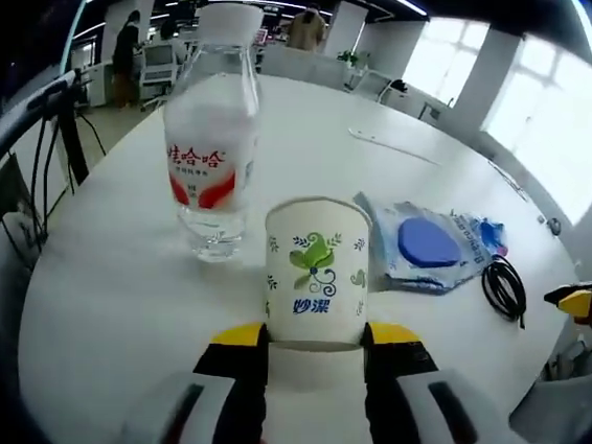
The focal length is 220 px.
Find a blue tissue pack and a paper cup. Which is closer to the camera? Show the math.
Blue tissue pack: at (429, 251), depth ≈ 23.7 cm
Paper cup: at (317, 234), depth ≈ 10.9 cm
Depths: 10.9 < 23.7
Answer: paper cup
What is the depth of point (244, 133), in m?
0.098
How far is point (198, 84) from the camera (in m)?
0.075
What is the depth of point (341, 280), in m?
0.102
